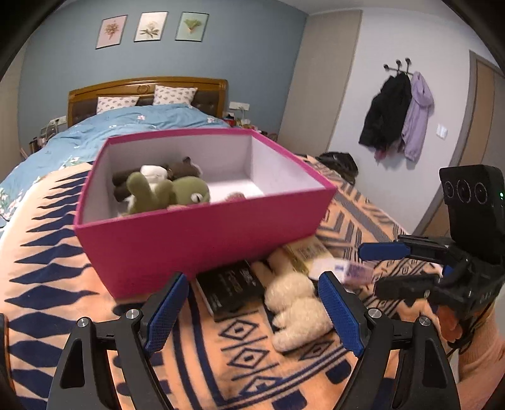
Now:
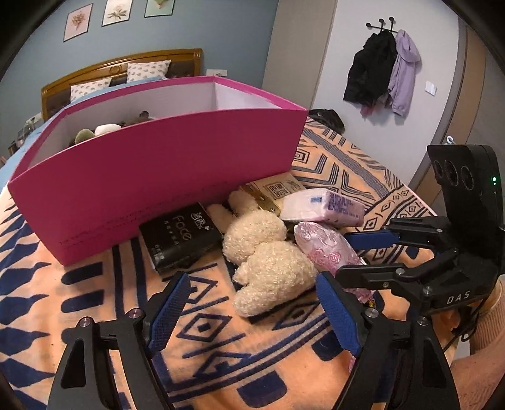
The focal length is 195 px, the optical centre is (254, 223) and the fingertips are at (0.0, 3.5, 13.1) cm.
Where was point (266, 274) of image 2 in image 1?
[301, 322]
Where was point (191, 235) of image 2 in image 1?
[242, 288]
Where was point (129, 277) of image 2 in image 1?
[185, 316]
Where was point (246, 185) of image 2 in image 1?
[283, 248]
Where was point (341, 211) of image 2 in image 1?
[356, 276]
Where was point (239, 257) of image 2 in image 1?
[278, 308]
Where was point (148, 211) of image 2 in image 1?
[202, 264]
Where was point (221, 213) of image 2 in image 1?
[263, 270]
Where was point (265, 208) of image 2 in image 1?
[298, 269]
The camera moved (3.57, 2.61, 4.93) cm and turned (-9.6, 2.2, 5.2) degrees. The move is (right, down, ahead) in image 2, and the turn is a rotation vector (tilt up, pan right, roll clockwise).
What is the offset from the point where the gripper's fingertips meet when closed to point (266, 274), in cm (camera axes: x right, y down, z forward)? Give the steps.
Same point in image 1: (301, 322)
Lens distortion: too large to triangulate
Estimated depth ≈ 12.6 cm
Right of the camera = (x - centre x) · depth / focal length = (266 - 254) · 12.6 / 195 = 0.8 cm
Down from the camera = (y - centre y) · depth / focal length = (274 - 223) · 12.6 / 195 = 3.3 cm
From the fingertips = (right, down, depth) - fingertips = (0.8, 3.3, 12.6) - (0.0, 3.5, 13.1) = (0.8, -0.2, -0.5) cm
Would closing now pinch that exact spot? yes
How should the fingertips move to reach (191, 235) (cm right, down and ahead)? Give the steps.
Same point in image 1: (242, 288)
Lens distortion: small
Without the rotation = (242, 288) rotated by (9.6, -2.2, -5.2) degrees = (239, 255)
Parallax in x = 239 - 191 = 48 px
Pixels from centre = 239 - 254 = -15 px
Depth = (focal length · move right - pixels from centre · move ahead) / parallax = (195 · 3.57 - (-15) · 4.93) / 48 = (696.15 - (-73.95)) / 48 = 770.1 / 48 = 16.0 cm
Right of the camera = (x - centre x) · depth / focal length = (191 - 254) · 16.0 / 195 = -5.2 cm
Down from the camera = (y - centre y) · depth / focal length = (235 - 223) · 16.0 / 195 = 1.0 cm
From the fingertips = (right, down, depth) - fingertips = (-5.2, 1.0, 16.0) - (0.0, 3.5, 13.1) = (-5.2, -2.5, 2.9) cm
Would closing now pinch that exact spot? no
